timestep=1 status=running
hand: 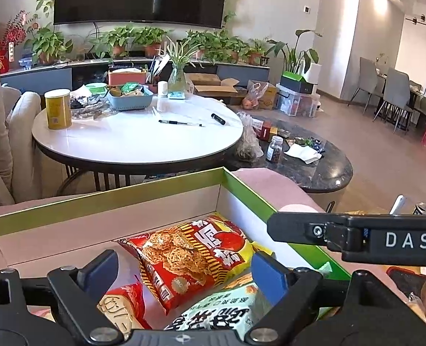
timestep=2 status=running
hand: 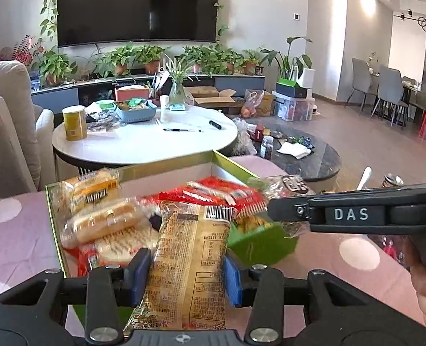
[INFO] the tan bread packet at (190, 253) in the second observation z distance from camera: 13.3 cm
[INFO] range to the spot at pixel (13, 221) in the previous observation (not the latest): 20.5 cm
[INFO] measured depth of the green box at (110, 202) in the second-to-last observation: 26.2 cm
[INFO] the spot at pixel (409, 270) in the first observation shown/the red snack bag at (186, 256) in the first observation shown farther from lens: the spot at pixel (409, 270) in the first observation shown
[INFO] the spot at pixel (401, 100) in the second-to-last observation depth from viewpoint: 318.9 cm
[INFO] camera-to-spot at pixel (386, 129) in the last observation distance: 349.6 cm
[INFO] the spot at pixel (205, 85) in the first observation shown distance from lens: 220.8 cm
